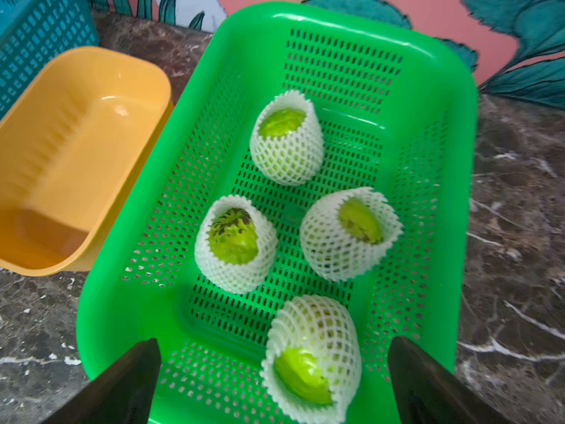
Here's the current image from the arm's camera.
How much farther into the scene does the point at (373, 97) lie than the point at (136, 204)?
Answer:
around 12.2 cm
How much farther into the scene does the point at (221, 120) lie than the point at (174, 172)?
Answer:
around 5.4 cm
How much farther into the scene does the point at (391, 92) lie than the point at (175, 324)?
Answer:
around 6.2 cm
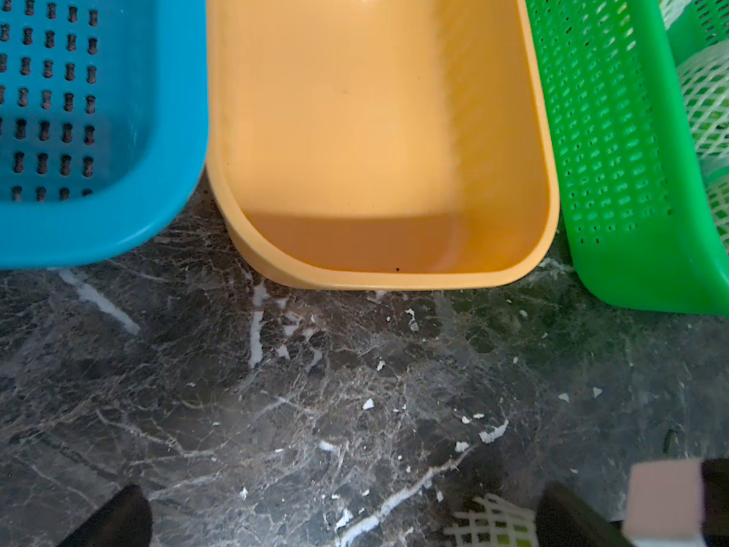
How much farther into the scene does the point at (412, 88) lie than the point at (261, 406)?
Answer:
around 7.2 cm
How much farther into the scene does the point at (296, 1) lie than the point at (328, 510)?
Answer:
around 5.1 cm
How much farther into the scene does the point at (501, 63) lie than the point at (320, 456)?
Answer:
around 3.6 cm
